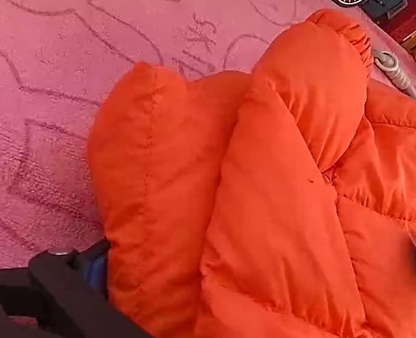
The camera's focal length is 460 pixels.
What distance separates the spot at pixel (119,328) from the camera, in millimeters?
The range from the camera to the spot at pixel (119,328) is 75 millimeters.
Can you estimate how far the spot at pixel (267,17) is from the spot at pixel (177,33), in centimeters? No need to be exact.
Measured point to point, the spot at pixel (177,33) and the spot at pixel (267,17) are 9 centimeters apart.
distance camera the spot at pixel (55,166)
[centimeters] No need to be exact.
The spot at pixel (55,166) is at a depth of 15 centimeters.
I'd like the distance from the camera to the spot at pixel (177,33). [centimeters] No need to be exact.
Seen from the camera, the spot at pixel (177,33) lies at a depth of 23 centimeters.
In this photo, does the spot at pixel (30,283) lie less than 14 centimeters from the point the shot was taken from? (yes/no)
Yes
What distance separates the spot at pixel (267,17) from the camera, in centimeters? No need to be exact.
Seen from the camera, the spot at pixel (267,17) lies at a depth of 29 centimeters.
